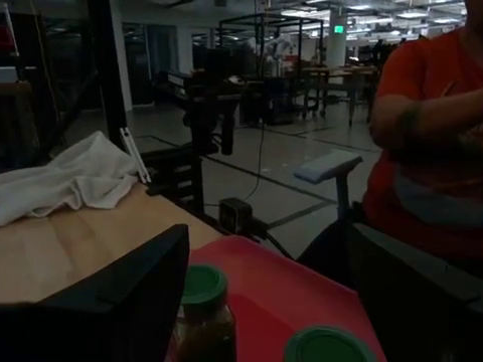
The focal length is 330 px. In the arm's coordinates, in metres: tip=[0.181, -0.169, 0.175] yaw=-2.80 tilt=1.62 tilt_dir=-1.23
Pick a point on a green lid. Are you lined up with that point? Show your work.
Green lid: pixel (321, 343)
Spot straight below the gripper: below the picture
Error right in the picture ≈ 0.033 m
Error up in the picture ≈ 0.046 m
Picture right, in the arm's axes = (cos(yaw), sin(yaw)) = (cos(-2.80), sin(-2.80)) = (-0.942, -0.335)
Picture up, in the arm's axes = (-sin(yaw), cos(yaw)) = (0.335, -0.942)
Move = error right × picture right + error up × picture up = 0.033 × (-0.942, -0.335) + 0.046 × (0.335, -0.942) = (-0.016, -0.054) m
Goal = tip + move = (0.181, -0.169) + (-0.016, -0.054) = (0.165, -0.223) m
Length of the move = √((-0.016)² + (-0.054)²) = 0.056 m
Lined up (within 0.02 m)? 0.056 ≥ 0.02, so no
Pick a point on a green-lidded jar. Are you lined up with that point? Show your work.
Green-lidded jar: pixel (204, 326)
Spot straight below the gripper: below the picture
Error right in the picture ≈ -0.036 m
Error up in the picture ≈ 0.079 m
Picture right, in the arm's axes = (cos(yaw), sin(yaw)) = (cos(-2.80), sin(-2.80)) = (-0.942, -0.335)
Picture up, in the arm's axes = (-sin(yaw), cos(yaw)) = (0.335, -0.942)
Move = error right × picture right + error up × picture up = -0.036 × (-0.942, -0.335) + 0.079 × (0.335, -0.942) = (0.060, -0.062) m
Goal = tip + move = (0.181, -0.169) + (0.060, -0.062) = (0.241, -0.231) m
Length of the move = √(0.060² + (-0.062)²) = 0.086 m
Lined up (within 0.02 m)? 0.086 ≥ 0.02, so no
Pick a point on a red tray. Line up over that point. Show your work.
Red tray: pixel (285, 300)
Spot straight below the gripper: below the picture
Error right in the picture ≈ 0.034 m
Error up in the picture ≈ 0.194 m
Picture right, in the arm's axes = (cos(yaw), sin(yaw)) = (cos(-2.80), sin(-2.80)) = (-0.942, -0.335)
Picture up, in the arm's axes = (-sin(yaw), cos(yaw)) = (0.335, -0.942)
Move = error right × picture right + error up × picture up = 0.034 × (-0.942, -0.335) + 0.194 × (0.335, -0.942) = (0.033, -0.194) m
Goal = tip + move = (0.181, -0.169) + (0.033, -0.194) = (0.214, -0.363) m
Length of the move = √(0.033² + (-0.194)²) = 0.197 m
Lined up already (within 0.02 m)? 0.197 ≥ 0.02, so no
